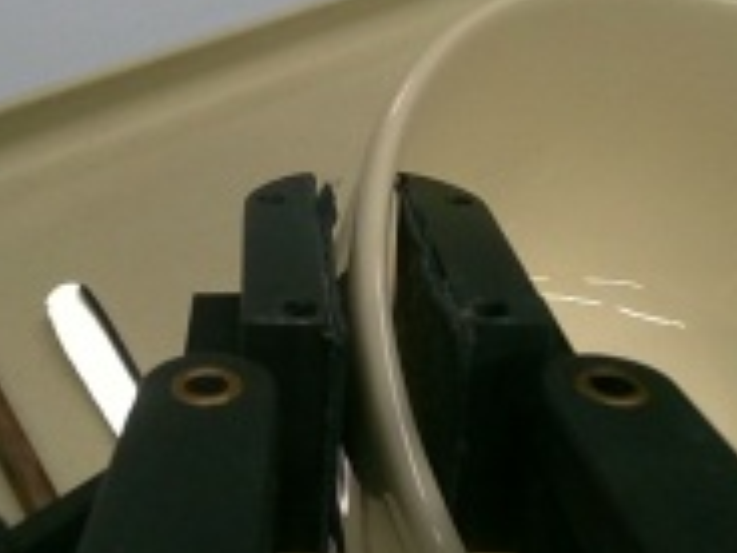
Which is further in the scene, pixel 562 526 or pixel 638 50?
pixel 638 50

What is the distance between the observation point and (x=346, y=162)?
210mm

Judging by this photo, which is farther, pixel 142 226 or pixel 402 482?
pixel 142 226

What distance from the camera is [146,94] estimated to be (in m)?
0.198

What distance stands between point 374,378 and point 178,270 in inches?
4.31

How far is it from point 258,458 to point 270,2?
0.655 feet

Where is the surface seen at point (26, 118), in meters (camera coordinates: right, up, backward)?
(-0.074, 0.034, -0.180)

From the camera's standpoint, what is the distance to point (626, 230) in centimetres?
15.5

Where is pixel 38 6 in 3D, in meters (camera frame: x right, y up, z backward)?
(-0.086, 0.070, -0.212)

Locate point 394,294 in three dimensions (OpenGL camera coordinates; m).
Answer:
(0.002, -0.002, -0.094)

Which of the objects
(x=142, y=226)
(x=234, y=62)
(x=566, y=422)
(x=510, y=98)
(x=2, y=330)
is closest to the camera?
(x=566, y=422)

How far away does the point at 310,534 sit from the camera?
0.076 meters

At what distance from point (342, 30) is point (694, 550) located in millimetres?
197

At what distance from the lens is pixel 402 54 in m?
0.239

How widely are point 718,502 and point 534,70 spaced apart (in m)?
0.068

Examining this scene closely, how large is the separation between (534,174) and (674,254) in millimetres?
33

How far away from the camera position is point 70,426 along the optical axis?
156mm

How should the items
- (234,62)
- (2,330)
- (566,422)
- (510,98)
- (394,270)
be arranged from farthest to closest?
1. (234,62)
2. (2,330)
3. (510,98)
4. (394,270)
5. (566,422)

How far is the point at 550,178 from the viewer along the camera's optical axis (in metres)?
0.143

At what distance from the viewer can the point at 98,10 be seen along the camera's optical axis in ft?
0.713

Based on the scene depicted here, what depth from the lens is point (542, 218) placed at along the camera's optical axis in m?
0.151

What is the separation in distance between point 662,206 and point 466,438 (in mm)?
88
